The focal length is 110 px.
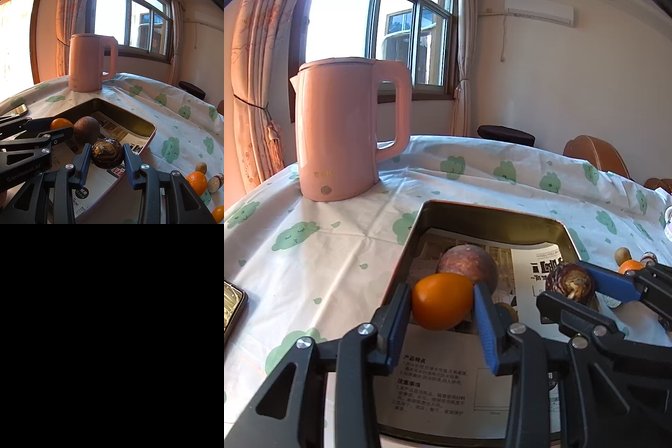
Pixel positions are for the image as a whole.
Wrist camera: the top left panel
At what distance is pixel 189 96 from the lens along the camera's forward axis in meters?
0.30

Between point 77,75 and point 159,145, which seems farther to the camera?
point 77,75

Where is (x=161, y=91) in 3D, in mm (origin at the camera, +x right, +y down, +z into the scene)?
(171, -74, 334)

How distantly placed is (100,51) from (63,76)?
24.0cm

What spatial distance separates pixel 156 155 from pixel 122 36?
1501 millimetres

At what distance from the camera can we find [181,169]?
0.466 feet

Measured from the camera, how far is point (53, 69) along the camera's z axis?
2.780 ft

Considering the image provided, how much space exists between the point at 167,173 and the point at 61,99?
0.34 m

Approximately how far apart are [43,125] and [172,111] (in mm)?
336

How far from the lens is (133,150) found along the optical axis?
0.17 m

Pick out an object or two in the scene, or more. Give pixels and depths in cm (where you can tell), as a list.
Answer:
- dark brown wrinkled fruit (106,152): 9.9 cm
- small brown fruit (201,167)

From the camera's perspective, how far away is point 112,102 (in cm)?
31.9

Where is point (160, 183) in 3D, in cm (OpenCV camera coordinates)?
(3.8, 5.3, 6.1)

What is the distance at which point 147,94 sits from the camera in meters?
0.35

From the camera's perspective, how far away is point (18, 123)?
0.10 m

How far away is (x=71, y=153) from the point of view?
0.526 feet

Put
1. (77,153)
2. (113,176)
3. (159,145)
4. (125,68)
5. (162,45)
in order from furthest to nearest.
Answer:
(162,45) → (125,68) → (159,145) → (77,153) → (113,176)
